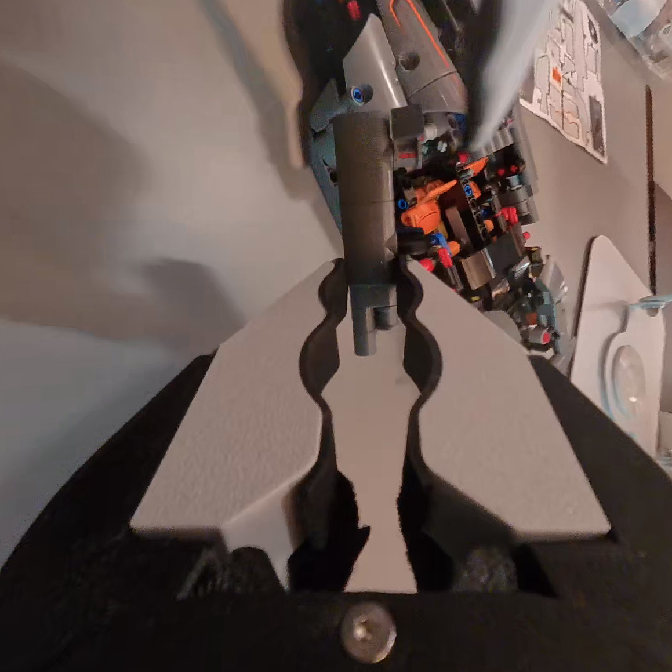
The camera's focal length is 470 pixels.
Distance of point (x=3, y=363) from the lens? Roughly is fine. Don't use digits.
Fifteen centimetres

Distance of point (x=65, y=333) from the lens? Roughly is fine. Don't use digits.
Sixteen centimetres

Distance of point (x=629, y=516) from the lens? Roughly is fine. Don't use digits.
Six centimetres

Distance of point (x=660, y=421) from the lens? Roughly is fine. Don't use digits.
Forty-five centimetres

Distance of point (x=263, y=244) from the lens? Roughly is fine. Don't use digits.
Twenty centimetres

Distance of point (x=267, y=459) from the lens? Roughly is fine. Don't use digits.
Eight centimetres

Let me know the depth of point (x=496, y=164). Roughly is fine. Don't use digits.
Twenty-six centimetres

